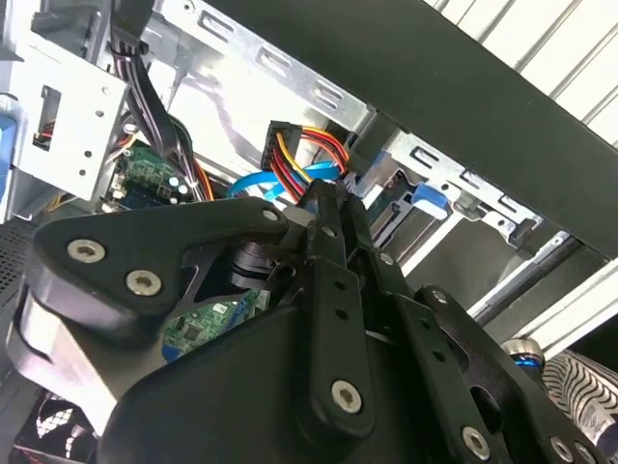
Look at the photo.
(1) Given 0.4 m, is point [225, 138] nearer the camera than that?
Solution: Yes
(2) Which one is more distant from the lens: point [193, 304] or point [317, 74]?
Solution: Point [317, 74]
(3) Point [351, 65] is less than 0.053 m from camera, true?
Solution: No
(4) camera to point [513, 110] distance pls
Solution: 0.138 m
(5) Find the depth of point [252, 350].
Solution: 0.072 m
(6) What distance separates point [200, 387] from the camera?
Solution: 0.061 m
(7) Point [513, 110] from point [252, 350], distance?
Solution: 0.126 m
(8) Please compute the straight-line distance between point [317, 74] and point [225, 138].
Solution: 0.207 m
